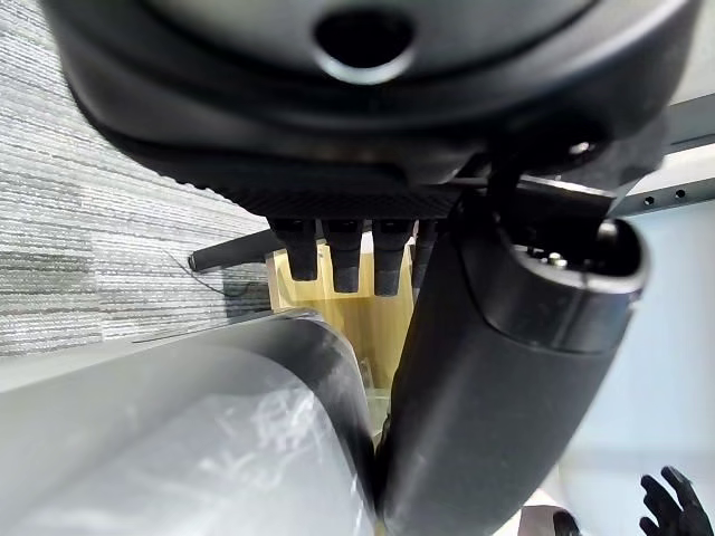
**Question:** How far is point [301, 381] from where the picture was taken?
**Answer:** 9.2 cm

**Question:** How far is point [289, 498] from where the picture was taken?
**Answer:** 7.2 cm

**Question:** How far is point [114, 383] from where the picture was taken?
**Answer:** 7.1 cm

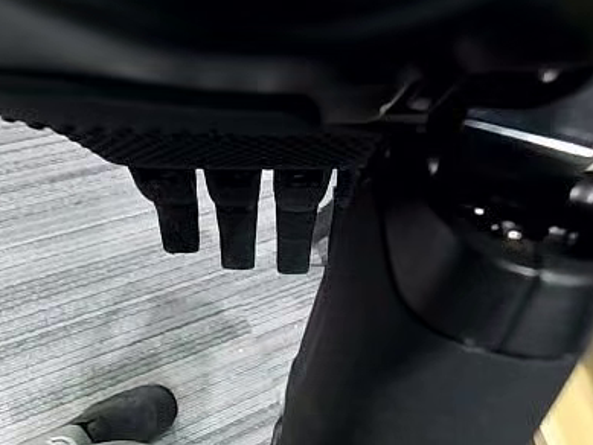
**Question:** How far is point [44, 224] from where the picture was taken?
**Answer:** 53.4 cm

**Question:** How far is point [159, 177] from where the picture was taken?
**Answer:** 12.6 cm

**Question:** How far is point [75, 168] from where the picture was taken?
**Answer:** 55.9 cm

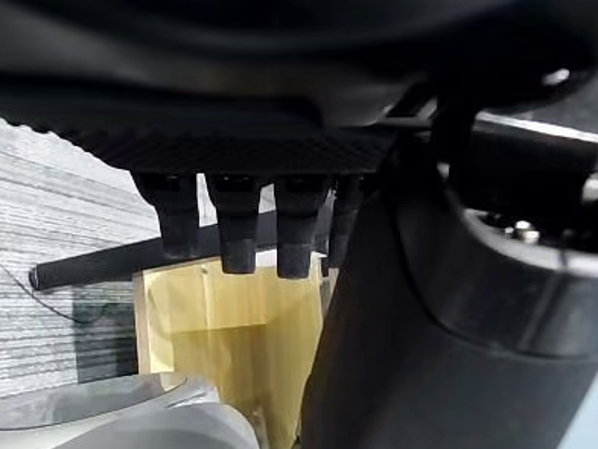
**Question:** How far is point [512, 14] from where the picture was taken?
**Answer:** 4.8 cm

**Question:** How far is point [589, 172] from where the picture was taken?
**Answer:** 5.4 cm

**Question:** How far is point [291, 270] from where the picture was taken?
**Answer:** 18.3 cm

